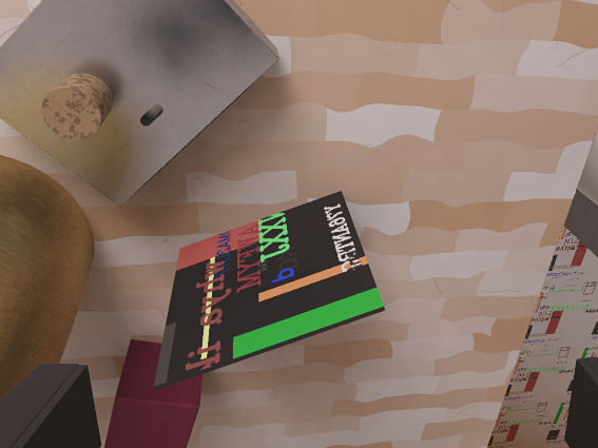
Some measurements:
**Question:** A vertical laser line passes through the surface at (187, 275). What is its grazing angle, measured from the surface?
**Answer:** 0 degrees.

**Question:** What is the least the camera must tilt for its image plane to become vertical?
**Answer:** 58 degrees.

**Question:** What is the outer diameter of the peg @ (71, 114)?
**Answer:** 0.02 meters.

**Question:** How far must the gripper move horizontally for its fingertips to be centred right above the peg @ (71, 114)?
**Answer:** 0.07 meters.

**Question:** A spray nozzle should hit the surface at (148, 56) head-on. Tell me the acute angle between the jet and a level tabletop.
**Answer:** 90 degrees.

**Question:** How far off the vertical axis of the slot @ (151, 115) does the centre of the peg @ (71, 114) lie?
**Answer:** 0.02 meters.

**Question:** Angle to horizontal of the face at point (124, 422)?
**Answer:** 0 degrees.

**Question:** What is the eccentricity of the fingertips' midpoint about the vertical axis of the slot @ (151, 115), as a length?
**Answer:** 0.05 meters.

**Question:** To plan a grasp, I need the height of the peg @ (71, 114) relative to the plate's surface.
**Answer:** 0.02 meters.

